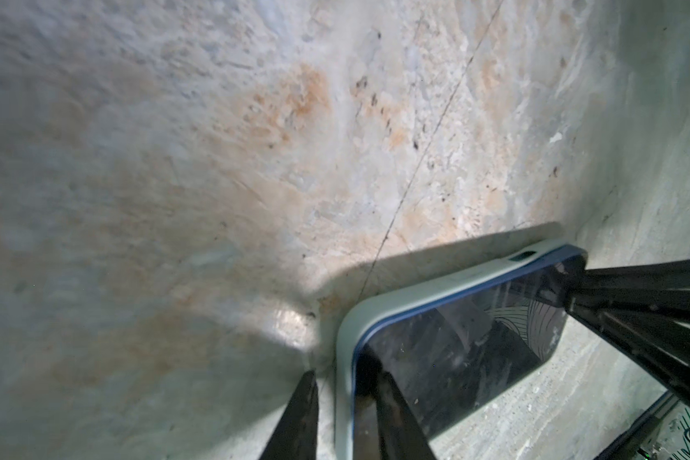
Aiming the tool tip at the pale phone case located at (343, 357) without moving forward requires 0mm right and 10mm up.
